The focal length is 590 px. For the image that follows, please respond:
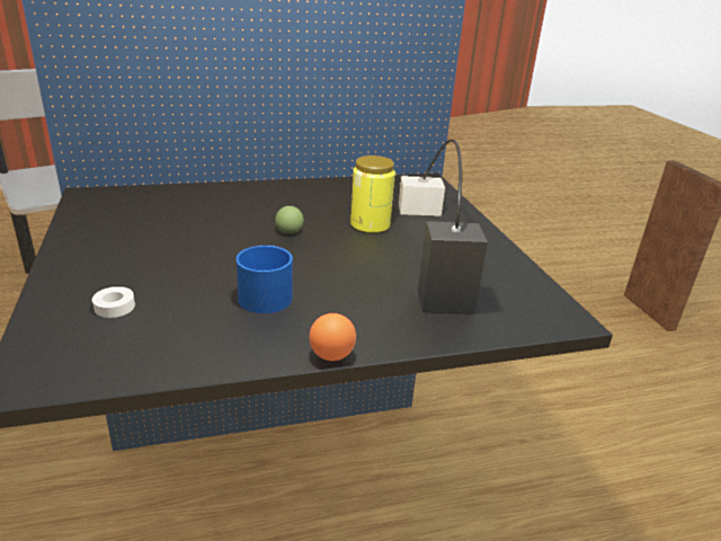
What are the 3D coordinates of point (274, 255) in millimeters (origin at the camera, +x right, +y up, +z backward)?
(-145, 26, -991)

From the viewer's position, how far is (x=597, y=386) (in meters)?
2.15

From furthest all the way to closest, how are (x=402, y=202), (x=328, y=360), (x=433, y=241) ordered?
(x=402, y=202) → (x=433, y=241) → (x=328, y=360)

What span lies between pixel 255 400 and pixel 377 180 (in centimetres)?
92.0

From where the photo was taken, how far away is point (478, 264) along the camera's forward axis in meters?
0.94

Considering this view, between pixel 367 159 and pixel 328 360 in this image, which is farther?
pixel 367 159

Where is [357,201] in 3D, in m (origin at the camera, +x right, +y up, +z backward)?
(-0.006, 0.141, -1.205)

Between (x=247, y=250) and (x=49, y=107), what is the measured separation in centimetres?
64.0

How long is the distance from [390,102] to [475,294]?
677 mm

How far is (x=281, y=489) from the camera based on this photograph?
1662 mm

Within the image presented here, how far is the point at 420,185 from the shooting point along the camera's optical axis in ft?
4.24

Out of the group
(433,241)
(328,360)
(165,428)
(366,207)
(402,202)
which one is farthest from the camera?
(165,428)

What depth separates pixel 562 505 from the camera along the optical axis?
1.67 m

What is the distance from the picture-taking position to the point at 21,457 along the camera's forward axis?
1.71 m

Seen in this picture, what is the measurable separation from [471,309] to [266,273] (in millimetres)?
340

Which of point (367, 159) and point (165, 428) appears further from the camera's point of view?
point (165, 428)

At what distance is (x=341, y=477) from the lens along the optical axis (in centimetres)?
171.3

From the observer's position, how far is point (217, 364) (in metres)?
0.83

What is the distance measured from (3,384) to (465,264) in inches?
26.43

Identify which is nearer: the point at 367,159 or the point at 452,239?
the point at 452,239

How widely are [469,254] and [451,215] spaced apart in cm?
42.4

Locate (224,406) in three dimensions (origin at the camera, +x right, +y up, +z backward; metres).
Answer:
(-0.408, -0.408, -1.776)

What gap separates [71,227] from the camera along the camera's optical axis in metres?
1.18
